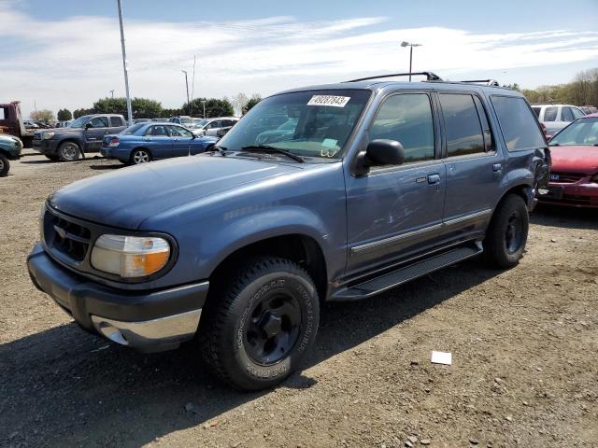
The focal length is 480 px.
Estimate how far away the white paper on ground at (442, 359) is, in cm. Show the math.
Opposite edges: (430, 356), (452, 359)
True size: about 14.8 cm
Size in the image = sqrt((452 - 430)^2 + (359 - 356)^2) = 22 px
Depth = focal length * true size / size in the image = 480 * 14.8 / 22 = 322.9 cm
